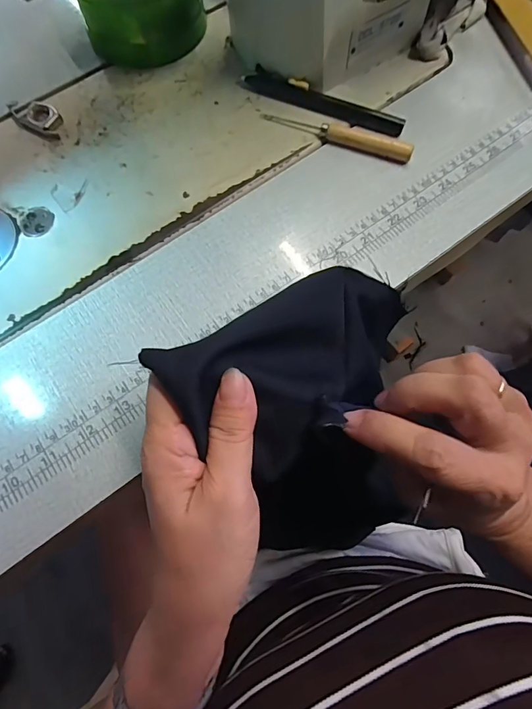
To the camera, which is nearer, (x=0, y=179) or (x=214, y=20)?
(x=0, y=179)

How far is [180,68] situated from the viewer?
351 millimetres

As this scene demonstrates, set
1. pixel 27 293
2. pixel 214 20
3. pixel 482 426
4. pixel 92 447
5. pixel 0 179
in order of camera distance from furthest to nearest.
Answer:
pixel 214 20, pixel 0 179, pixel 27 293, pixel 92 447, pixel 482 426

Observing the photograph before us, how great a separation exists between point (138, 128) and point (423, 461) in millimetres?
322

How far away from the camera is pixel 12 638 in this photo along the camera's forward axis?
863 millimetres

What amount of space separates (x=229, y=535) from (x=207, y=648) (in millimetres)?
50

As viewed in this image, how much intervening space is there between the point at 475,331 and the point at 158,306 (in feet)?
3.378

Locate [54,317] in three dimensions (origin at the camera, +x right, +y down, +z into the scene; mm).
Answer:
(-143, -25, 281)

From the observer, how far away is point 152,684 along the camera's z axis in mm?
176

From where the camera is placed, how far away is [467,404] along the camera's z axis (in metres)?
0.167

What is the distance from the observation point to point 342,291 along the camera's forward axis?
10.42 inches

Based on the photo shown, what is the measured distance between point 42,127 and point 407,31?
0.306 meters

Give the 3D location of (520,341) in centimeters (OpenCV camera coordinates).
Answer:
(64.3, -3.2, 104.7)

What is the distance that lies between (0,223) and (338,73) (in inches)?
11.21

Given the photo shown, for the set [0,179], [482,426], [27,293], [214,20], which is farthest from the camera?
[214,20]

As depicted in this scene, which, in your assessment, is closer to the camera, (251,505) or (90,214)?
(251,505)

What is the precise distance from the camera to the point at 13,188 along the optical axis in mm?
314

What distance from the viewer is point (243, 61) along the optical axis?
349mm

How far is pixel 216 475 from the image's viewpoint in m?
0.176

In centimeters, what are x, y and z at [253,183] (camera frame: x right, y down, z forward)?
(-1.0, -12.9, 31.3)

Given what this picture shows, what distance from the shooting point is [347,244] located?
0.295 metres

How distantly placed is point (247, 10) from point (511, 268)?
1.046m
